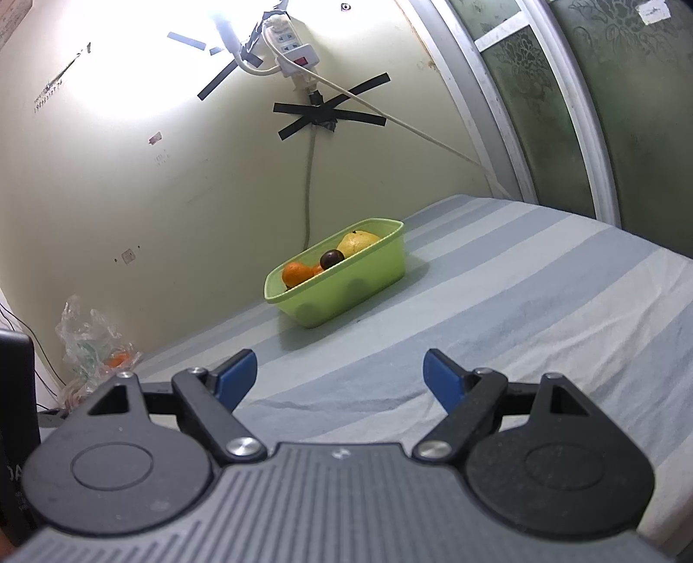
Question: depth of pixel column 489, row 270
Answer: 264 millimeters.

Question: Is pixel column 494, row 113 or is pixel column 586, row 364 the farther one from the camera?
Answer: Pixel column 494, row 113.

Question: Say the depth of pixel column 574, row 284.
Answer: 180 millimeters.

